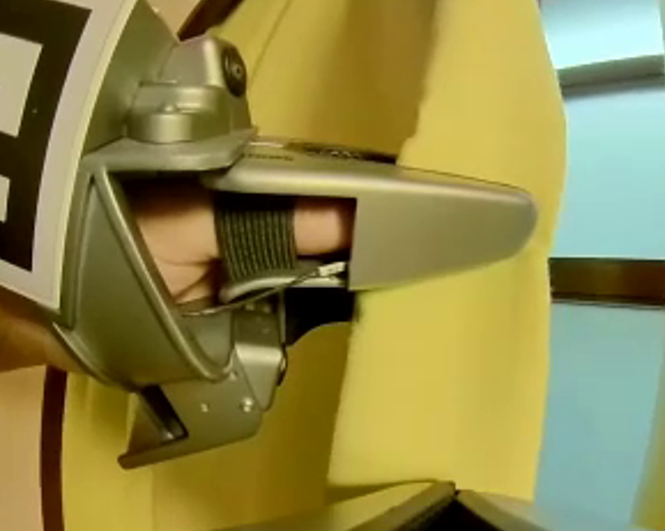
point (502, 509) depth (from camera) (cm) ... 7
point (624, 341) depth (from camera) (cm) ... 21
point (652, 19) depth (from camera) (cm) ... 26
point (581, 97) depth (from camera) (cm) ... 31
